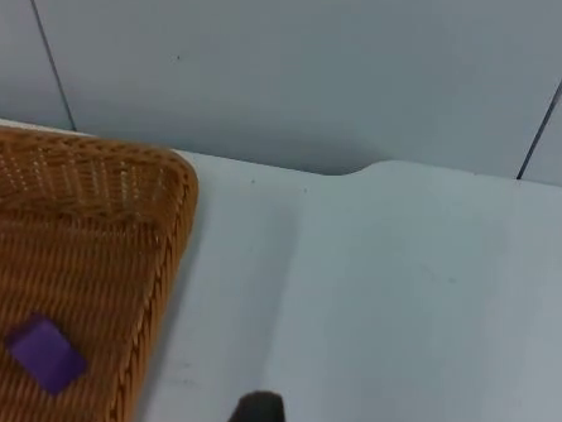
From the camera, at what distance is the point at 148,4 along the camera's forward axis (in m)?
0.583

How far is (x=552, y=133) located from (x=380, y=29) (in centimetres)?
16.7

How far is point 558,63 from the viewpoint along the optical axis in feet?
1.781

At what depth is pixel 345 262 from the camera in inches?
24.00

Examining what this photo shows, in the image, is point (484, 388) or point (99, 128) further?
point (99, 128)

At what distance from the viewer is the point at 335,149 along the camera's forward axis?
67.9 cm

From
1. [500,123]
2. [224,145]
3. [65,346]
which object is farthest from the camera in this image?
[224,145]

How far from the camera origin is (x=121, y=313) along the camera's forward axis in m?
0.571

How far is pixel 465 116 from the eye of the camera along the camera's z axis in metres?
0.609

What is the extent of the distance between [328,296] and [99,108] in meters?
0.275

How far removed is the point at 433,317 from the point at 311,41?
228mm

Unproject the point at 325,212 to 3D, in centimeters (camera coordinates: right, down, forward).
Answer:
(3.7, 0.2, 63.8)

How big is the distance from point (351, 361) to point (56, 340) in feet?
0.678

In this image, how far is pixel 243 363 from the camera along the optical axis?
0.557m

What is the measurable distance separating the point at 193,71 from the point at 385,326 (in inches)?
10.09

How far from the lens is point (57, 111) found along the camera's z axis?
2.350 ft

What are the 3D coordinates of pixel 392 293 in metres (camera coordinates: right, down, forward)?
(0.086, 0.064, 0.592)

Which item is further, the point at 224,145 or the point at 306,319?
the point at 224,145

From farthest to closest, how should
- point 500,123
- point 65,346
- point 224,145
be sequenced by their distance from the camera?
point 224,145 → point 500,123 → point 65,346

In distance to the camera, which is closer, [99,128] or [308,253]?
[308,253]

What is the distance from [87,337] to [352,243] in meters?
0.216

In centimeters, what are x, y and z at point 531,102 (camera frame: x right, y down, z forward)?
(18.9, -8.2, 58.0)

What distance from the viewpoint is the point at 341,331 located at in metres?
0.573
